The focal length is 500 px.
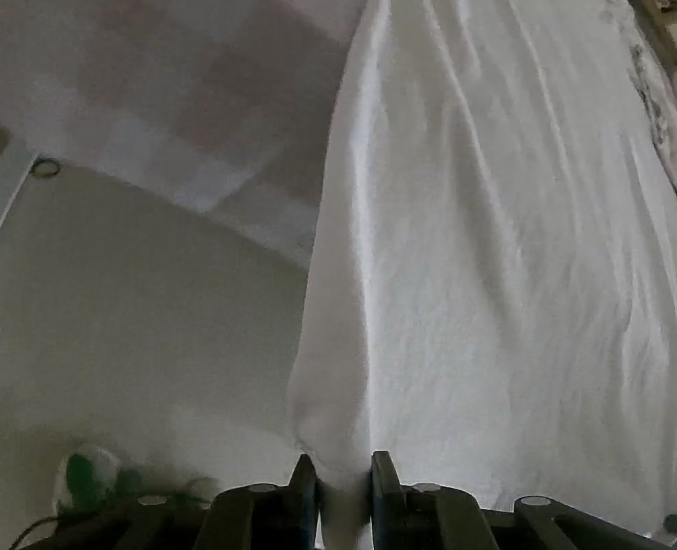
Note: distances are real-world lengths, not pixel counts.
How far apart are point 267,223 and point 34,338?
1.882 ft

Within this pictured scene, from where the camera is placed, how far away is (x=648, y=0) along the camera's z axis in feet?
1.989

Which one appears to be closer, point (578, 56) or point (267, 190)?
point (267, 190)

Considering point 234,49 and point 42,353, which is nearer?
point 234,49

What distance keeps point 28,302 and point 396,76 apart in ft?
2.325

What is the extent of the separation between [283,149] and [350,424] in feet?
0.467

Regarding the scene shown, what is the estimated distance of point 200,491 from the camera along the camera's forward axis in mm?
792

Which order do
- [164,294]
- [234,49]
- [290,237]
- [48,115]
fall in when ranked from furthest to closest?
[164,294]
[290,237]
[48,115]
[234,49]

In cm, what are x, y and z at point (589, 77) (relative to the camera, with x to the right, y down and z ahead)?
(18.4, -15.4, 32.5)

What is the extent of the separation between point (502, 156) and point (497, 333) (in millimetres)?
80

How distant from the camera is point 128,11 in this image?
0.486 feet

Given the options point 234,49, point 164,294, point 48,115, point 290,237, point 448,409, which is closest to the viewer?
point 234,49

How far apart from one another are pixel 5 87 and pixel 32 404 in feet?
1.987

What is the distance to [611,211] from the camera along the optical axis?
0.974ft

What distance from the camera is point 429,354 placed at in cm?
18.4

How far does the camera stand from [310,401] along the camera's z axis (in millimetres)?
124

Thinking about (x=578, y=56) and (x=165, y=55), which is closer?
(x=165, y=55)

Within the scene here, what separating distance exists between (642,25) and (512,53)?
0.677 metres

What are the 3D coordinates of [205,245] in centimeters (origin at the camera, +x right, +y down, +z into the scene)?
(-23.8, -5.7, 88.5)

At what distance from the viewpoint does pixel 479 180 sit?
0.655ft

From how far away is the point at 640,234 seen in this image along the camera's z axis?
33.2 cm

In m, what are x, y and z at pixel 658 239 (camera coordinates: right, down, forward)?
(0.258, -0.037, 0.351)

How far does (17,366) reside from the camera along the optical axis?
641mm
